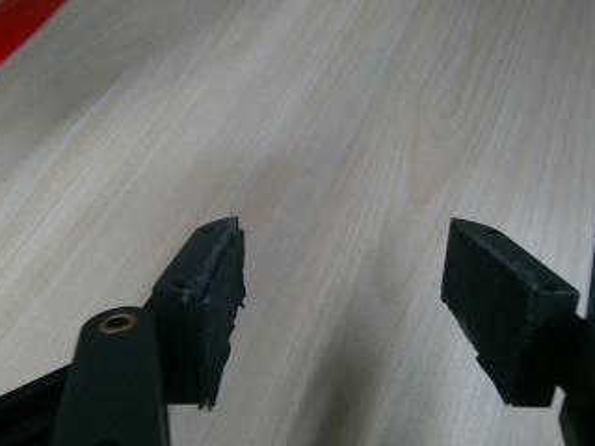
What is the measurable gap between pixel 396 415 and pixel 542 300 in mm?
81

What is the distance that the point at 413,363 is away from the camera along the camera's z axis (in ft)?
0.454

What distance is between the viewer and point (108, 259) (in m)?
0.161

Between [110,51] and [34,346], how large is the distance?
15.3cm

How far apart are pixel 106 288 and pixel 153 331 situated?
0.102m

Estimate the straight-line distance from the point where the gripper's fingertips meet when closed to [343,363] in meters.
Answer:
0.049

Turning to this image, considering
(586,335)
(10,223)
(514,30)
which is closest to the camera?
(586,335)

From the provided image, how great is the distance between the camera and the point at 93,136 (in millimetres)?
189

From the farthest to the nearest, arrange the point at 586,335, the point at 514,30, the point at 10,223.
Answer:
the point at 514,30 → the point at 10,223 → the point at 586,335

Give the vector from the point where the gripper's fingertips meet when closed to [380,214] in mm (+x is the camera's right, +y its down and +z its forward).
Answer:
(21, -11, 52)

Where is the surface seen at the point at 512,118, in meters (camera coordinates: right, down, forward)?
(0.100, -0.049, 0.185)

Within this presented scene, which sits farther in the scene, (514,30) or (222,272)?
(514,30)

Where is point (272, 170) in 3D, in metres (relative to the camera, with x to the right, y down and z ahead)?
(-0.011, -0.023, 0.177)

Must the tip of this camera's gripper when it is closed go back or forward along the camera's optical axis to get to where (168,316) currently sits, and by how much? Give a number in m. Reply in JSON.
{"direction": "back", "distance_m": 0.043}

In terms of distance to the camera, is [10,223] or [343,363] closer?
[343,363]

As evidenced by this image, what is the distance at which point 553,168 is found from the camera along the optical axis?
17.2 cm

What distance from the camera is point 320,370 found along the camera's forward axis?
0.139 metres

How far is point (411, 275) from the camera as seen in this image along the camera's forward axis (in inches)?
6.01

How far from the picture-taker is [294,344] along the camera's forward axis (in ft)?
0.469

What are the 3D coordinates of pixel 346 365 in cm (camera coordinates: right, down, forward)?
(1.7, 4.9, 13.9)

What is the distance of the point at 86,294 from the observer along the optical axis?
0.507 feet

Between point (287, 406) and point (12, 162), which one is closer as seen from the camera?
point (287, 406)

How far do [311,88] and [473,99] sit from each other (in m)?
0.078

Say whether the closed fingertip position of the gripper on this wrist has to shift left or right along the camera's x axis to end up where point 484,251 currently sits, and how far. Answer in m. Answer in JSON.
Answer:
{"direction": "right", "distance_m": 0.027}

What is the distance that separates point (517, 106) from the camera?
18.8 cm

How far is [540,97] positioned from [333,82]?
0.327 ft

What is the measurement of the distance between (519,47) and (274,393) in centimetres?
20.6
